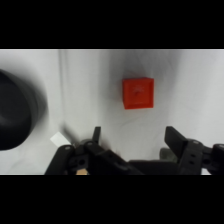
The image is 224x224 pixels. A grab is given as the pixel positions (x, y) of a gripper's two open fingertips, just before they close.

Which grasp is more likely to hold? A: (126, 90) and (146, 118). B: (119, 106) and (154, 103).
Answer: B

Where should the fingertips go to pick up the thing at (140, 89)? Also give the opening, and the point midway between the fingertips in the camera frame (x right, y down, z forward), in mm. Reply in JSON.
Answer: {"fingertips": [[118, 94], [154, 91]], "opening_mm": 75, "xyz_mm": [50, -43, 250]}

